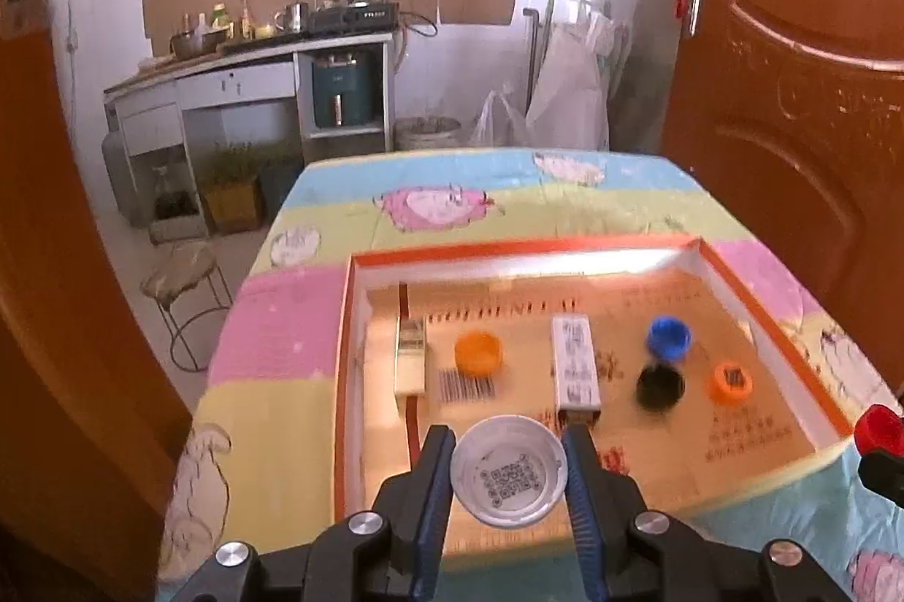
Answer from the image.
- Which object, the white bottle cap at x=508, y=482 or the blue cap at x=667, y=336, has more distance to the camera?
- The blue cap
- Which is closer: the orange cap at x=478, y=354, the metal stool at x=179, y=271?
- The orange cap
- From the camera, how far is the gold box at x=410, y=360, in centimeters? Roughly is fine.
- About 26 centimeters
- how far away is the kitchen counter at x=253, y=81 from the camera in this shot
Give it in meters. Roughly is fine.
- About 1.22 meters
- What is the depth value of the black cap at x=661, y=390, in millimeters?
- About 259 millimeters
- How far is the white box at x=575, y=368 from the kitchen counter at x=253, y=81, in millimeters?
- About 1597 millimeters
